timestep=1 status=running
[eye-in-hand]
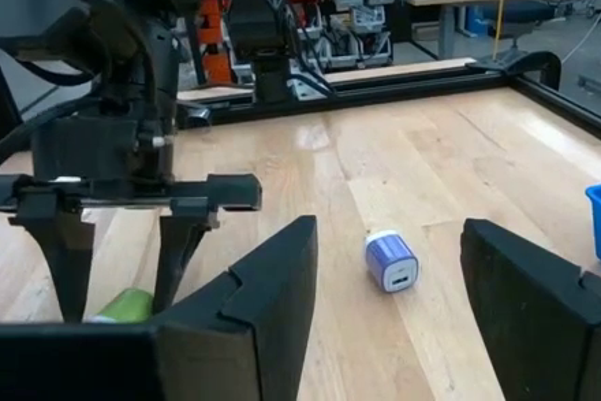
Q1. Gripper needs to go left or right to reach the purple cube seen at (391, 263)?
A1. right

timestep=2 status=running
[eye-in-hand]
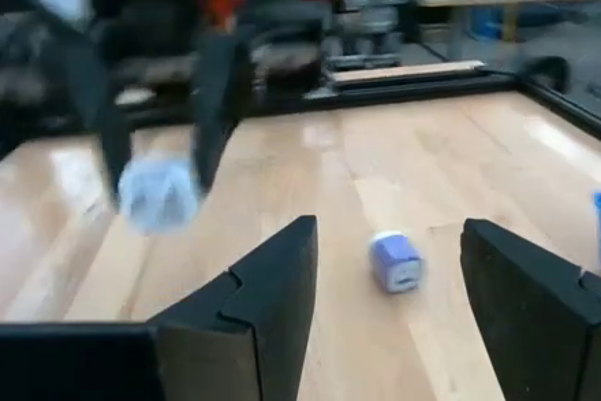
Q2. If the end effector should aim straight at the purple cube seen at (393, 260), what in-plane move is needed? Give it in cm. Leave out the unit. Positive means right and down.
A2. (2.3, 12.1)

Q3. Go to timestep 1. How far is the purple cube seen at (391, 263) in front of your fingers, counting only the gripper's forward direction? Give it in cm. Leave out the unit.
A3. 16.6

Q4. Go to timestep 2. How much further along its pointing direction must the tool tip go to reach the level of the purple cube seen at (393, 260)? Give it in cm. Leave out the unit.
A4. 16.7

